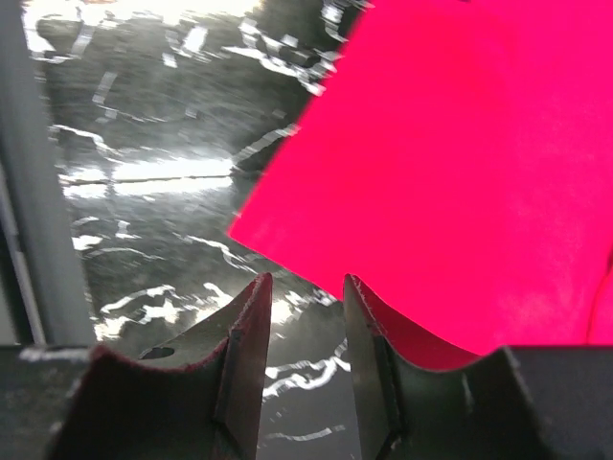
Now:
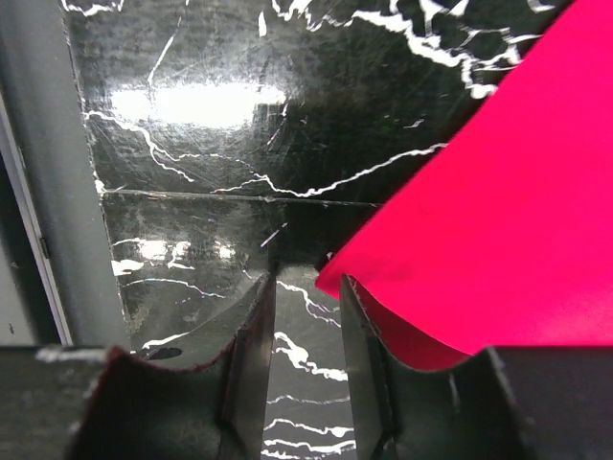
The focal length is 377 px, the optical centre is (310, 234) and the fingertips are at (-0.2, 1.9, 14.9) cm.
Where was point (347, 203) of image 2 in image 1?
[241, 172]
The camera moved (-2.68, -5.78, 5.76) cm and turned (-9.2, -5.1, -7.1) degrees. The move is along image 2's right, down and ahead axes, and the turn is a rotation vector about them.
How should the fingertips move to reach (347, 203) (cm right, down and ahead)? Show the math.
Same point in image 1: (241, 172)
Lens distortion: small
Corrected for the turn = (241, 172) rotated by (9.2, 5.1, 7.1) degrees = (285, 102)
Shift in y = 102 - 203 = -101 px
Pixels from centre = 102 - 234 = -132 px
Depth = (focal length × move down - pixels from centre × move ahead) / shift = (377 × (-5.78) - (-132) × 5.76) / (-101) = (-2179.06 - (-760.32)) / (-101) = -1418.74 / (-101) = 14.0 cm
Right of the camera = (x - centre x) × depth / focal length = (347 - 310) × 14.0 / 377 = 1.4 cm
Down from the camera = (y - centre y) × depth / focal length = (203 - 234) × 14.0 / 377 = -1.2 cm
From the fingertips = (right, down, depth) - fingertips = (1.4, -1.2, 14.0) - (-0.2, 1.9, 14.9) = (1.6, -3.1, -0.9) cm
Would closing now pinch that exact spot? no
